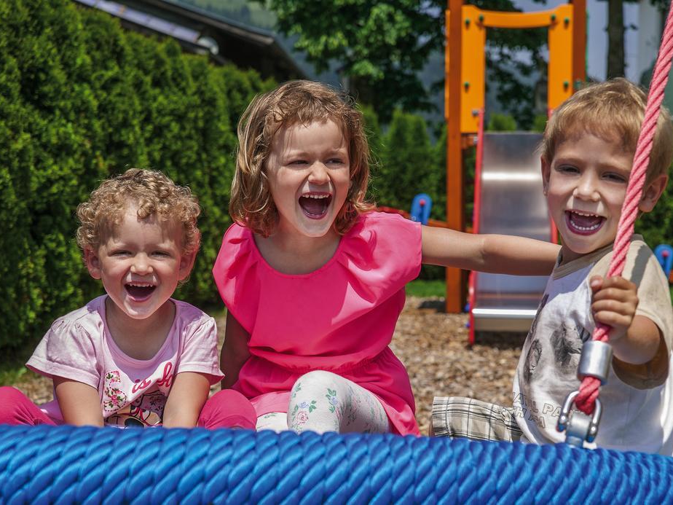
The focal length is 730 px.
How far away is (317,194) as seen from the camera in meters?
1.98

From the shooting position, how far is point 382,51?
20350 millimetres

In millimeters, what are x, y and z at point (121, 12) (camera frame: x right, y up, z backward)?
(-4551, 5067, -15415)

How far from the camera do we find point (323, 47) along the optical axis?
770 inches

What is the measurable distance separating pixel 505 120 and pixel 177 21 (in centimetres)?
880

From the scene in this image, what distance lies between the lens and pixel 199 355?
2049mm

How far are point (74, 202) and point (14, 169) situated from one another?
2.73ft

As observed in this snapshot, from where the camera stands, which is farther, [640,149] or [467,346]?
[467,346]

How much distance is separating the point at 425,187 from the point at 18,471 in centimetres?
1212

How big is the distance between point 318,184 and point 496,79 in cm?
2135

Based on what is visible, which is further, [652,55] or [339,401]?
[652,55]

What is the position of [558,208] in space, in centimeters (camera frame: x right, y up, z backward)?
(51, 10, -169)

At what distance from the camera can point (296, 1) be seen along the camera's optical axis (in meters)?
19.8

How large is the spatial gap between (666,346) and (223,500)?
1068mm

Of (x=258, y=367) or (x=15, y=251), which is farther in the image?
(x=15, y=251)

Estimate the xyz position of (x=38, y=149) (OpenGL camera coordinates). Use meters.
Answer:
(-2.19, 0.76, -5.36)

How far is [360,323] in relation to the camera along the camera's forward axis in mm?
2157

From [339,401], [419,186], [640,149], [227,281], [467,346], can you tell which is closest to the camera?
[640,149]

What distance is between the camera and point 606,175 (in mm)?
1628

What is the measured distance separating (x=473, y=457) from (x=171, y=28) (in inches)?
641

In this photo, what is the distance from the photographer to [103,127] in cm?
633

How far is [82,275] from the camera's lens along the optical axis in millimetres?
6286

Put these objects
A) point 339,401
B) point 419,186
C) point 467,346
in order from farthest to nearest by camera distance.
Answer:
point 419,186 > point 467,346 > point 339,401
